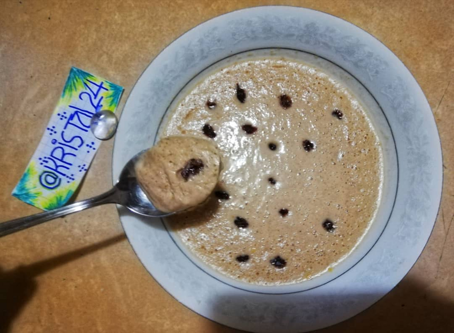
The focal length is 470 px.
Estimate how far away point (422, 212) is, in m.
0.286
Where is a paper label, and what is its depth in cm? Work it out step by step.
Location: (66, 142)
Edge pixels: (36, 205), (97, 76)
Size in pixels = √((97 - 36)² + (205 - 76)²) = 143 px
Physical size ≈ 9.9 cm
Depth = focal length × physical size / size in pixels = 470 × 9.9 / 143 = 32.5 cm
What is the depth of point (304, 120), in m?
0.311
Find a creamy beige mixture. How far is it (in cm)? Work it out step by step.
Location: (280, 170)
Edge pixels: (270, 57), (286, 283)
Size in pixels = √((286 - 270)² + (283 - 57)²) = 227 px
Physical size ≈ 15.1 cm
Depth = focal length × physical size / size in pixels = 470 × 15.1 / 227 = 31.3 cm
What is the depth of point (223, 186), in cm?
31.1
